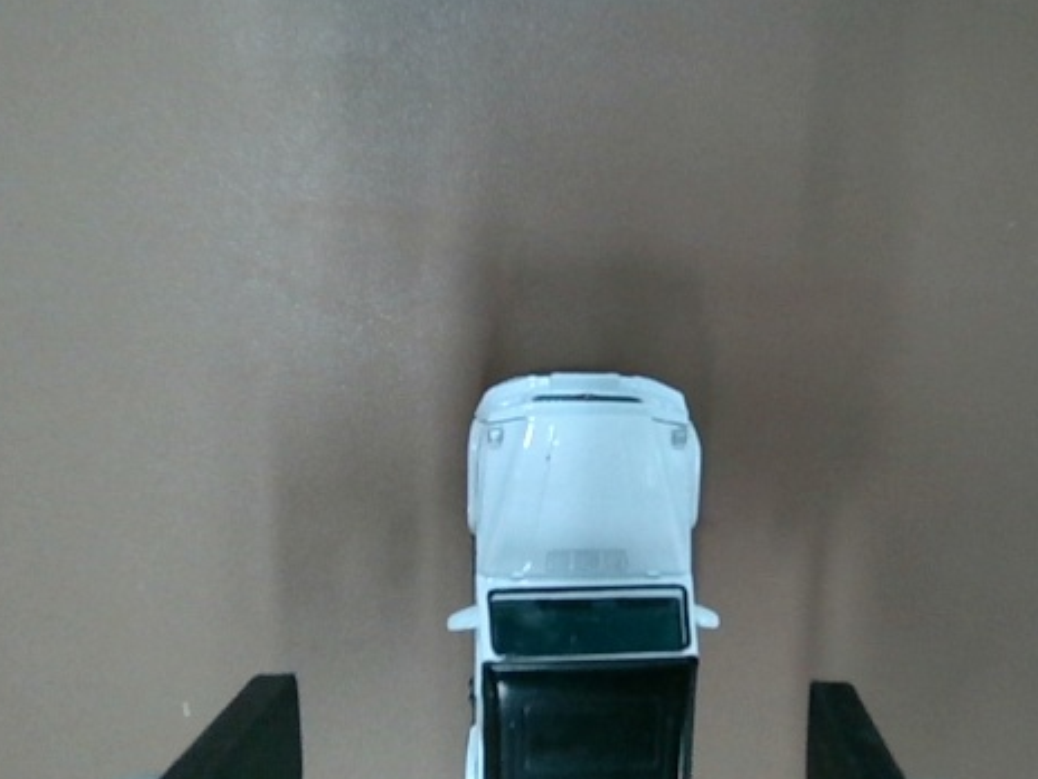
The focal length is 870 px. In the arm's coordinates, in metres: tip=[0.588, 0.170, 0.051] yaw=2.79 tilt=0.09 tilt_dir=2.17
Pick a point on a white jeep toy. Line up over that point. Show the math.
White jeep toy: pixel (584, 618)
Going straight down, the gripper lands at: (560, 687)
Gap right in the image ≈ 0.005 m
Gap up in the image ≈ 0.010 m
Image right, in the arm's axes = (cos(yaw), sin(yaw)) = (cos(2.79), sin(2.79)) = (-0.939, 0.344)
Image up, in the arm's axes = (-sin(yaw), cos(yaw)) = (-0.344, -0.939)
Move = gap right × image right + gap up × image up = 0.005 × (-0.939, 0.344) + 0.010 × (-0.344, -0.939) = (-0.008, -0.008) m
New position = tip + move = (0.588, 0.170) + (-0.008, -0.008) = (0.580, 0.162) m
Distance to move = √((-0.008)² + (-0.008)²) = 0.011 m
Lined up before moving (within 0.02 m)? 0.011 < 0.02, so yes
